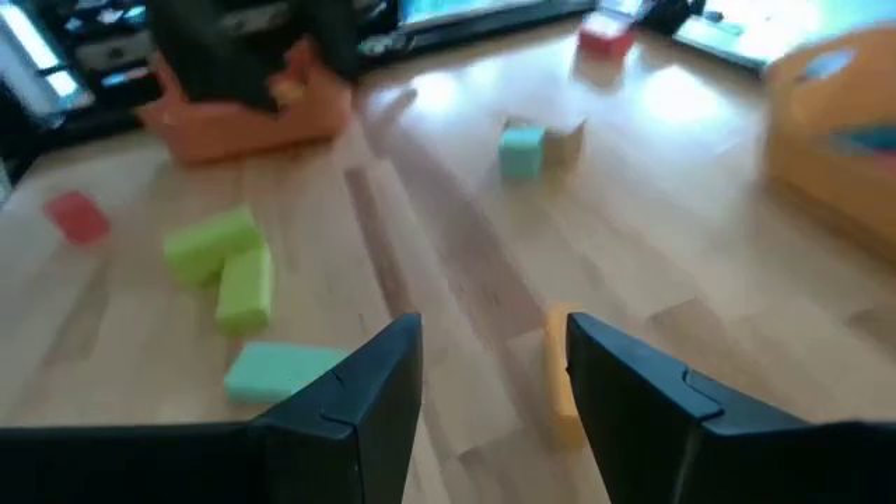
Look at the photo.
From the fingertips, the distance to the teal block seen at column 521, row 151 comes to 26.3 centimetres.
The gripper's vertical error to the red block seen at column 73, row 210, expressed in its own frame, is 3.9 centimetres down.
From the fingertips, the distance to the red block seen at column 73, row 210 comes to 40.6 centimetres.
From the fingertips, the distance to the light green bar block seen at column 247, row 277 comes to 23.6 centimetres.
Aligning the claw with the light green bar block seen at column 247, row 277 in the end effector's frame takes 14.7 centimetres to the left and 6.3 centimetres down.
